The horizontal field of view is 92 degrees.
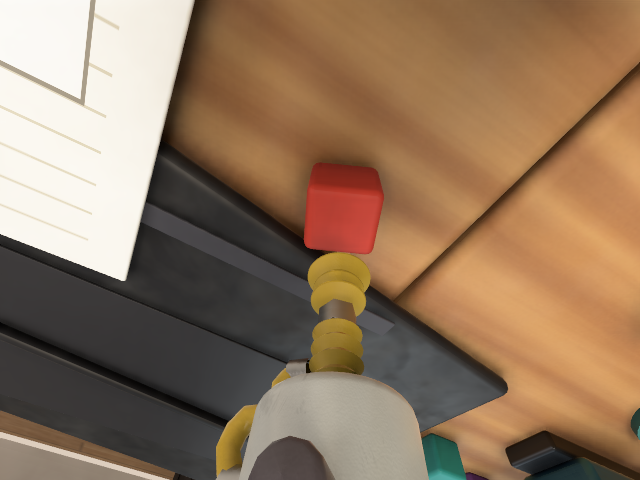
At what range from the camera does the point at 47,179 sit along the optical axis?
0.512 feet

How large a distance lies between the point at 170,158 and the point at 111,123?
1.07 inches

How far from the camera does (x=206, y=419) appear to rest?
0.886 ft

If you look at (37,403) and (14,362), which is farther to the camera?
(37,403)

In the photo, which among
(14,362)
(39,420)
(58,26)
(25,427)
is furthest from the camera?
(25,427)

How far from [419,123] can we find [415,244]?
7.1 centimetres

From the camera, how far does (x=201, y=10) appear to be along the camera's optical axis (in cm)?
13.2

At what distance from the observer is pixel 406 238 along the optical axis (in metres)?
0.19

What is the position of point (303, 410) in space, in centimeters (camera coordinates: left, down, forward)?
(0.3, 3.4, 6.1)

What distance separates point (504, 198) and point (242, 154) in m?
0.15

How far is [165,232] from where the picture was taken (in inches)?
6.84

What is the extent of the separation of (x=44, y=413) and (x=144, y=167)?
0.32m

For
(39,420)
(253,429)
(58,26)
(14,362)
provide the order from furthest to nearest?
(39,420) > (14,362) > (58,26) > (253,429)

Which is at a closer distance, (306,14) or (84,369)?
(306,14)

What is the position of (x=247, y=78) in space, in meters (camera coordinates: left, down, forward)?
(0.034, -0.075, 0.145)

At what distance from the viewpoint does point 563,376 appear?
0.25m

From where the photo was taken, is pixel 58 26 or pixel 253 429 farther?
pixel 58 26

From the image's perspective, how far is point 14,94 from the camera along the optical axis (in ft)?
0.45

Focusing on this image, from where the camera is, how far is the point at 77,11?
119mm

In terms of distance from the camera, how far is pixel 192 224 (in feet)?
0.56

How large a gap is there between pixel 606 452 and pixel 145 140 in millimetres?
476

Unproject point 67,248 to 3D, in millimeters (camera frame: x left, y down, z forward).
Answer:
(145, 5, 178)

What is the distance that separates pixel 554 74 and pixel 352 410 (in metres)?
0.16
